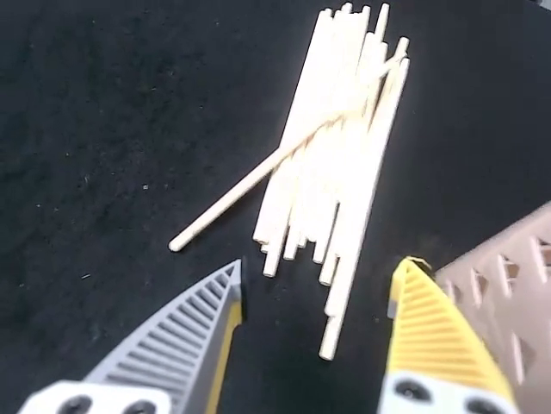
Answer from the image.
Depth to the spot at (249, 128), please.
Relative to the camera, the spot at (249, 128) sits at a depth of 23.8 centimeters.

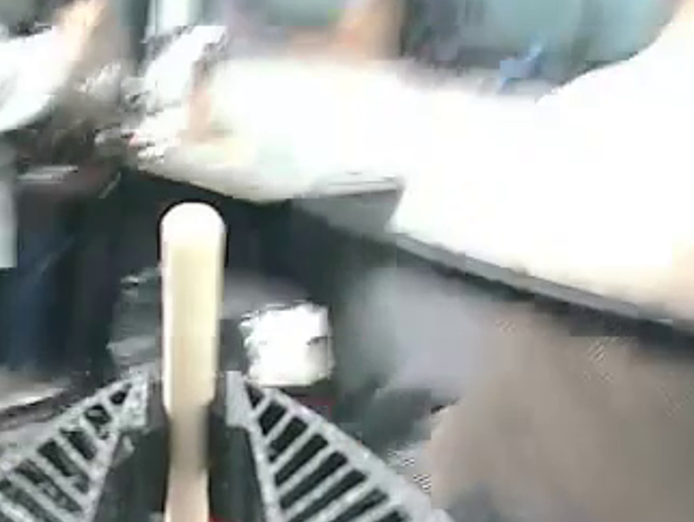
Depth to the spot at (550, 290), please.
Relative to the camera, the spot at (550, 290) sits at a depth of 75.2 centimeters.

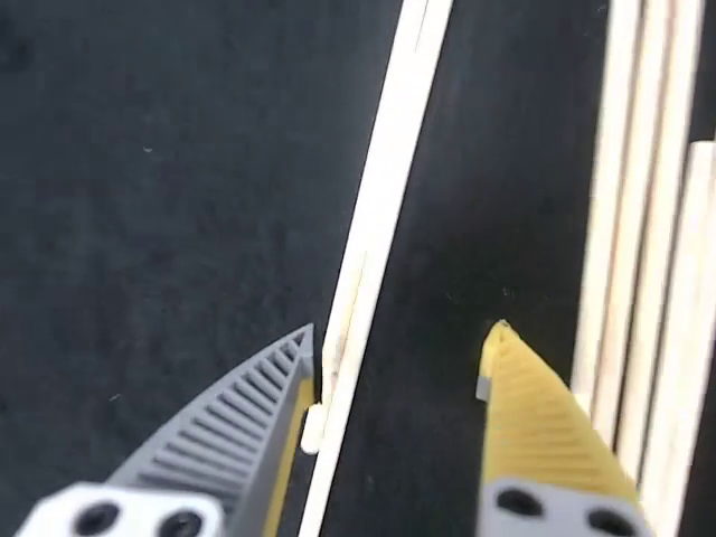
Depth to the neighbour sticks located at (643, 224), please.
Relative to the camera, the neighbour sticks located at (643, 224) sits at a depth of 13.2 centimeters.

